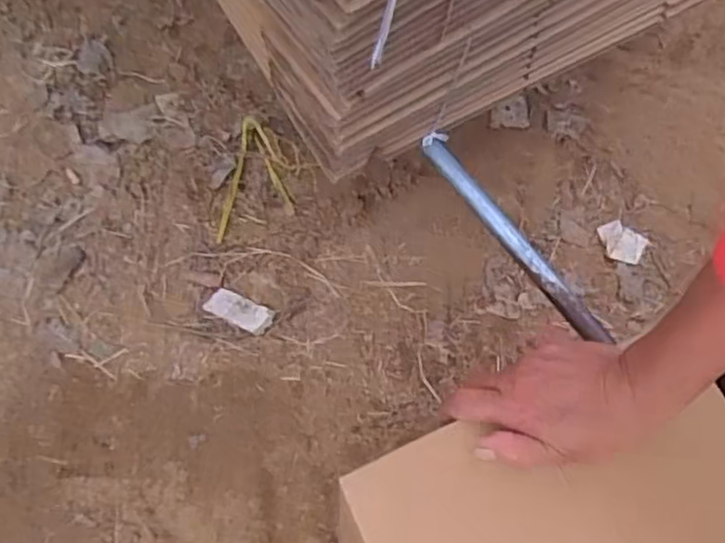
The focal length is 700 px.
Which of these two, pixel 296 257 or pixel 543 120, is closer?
pixel 296 257

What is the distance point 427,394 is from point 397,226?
0.260 meters

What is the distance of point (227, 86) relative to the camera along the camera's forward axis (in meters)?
1.171

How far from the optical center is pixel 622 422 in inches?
17.73

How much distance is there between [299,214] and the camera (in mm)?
1059

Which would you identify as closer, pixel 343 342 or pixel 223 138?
pixel 343 342

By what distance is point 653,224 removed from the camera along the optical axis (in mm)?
1094

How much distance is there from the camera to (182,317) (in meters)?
0.973

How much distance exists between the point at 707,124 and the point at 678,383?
91.3 centimetres

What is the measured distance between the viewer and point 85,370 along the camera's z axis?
3.127 feet

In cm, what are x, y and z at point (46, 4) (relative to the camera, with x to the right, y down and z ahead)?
(-56.7, -48.0, 125.6)

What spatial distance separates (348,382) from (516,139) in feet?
1.644

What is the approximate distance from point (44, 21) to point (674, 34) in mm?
1115

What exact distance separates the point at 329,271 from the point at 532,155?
1.295 ft

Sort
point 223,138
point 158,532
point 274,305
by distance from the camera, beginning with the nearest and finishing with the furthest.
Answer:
1. point 158,532
2. point 274,305
3. point 223,138

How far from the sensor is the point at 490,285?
102.0 cm

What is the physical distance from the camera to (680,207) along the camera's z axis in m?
1.104

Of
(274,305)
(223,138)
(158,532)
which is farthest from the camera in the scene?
(223,138)

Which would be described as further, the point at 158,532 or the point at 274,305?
the point at 274,305

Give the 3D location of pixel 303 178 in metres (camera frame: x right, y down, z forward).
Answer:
(-0.090, -0.142, 1.072)

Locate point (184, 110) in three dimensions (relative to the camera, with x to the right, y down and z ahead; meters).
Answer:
(-0.294, -0.266, 1.154)

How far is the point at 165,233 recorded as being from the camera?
40.83 inches

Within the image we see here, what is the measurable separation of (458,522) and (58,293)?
2.427 ft
